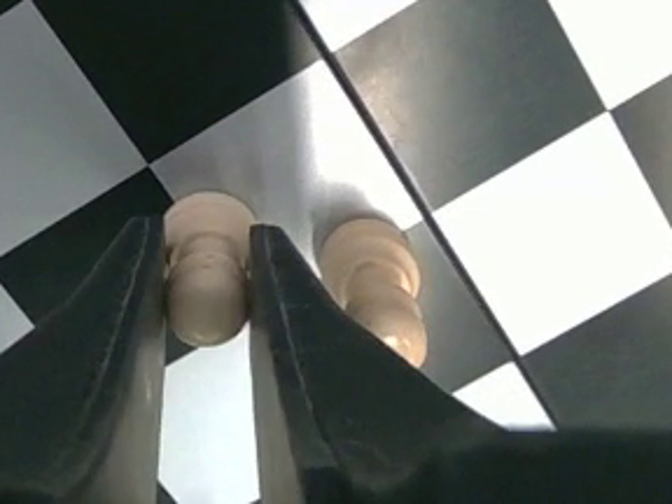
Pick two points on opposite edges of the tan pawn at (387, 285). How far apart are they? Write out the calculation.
Physical size ≈ 1.9 cm
Opposite edges: (334, 232), (421, 320)
Apparent size = √((421 − 334)² + (320 − 232)²) = 124 px
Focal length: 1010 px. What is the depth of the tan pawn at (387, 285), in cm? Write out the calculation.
Distance from the camera = focal length × physical size / apparent size = 1010 × 1.9 / 124 = 15.5 cm
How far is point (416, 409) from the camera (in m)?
0.080
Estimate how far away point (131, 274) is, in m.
0.118
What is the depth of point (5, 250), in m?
0.161
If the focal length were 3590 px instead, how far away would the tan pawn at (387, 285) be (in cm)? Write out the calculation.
Distance from the camera = focal length × physical size / apparent size = 3590 × 1.9 / 124 = 55.0 cm
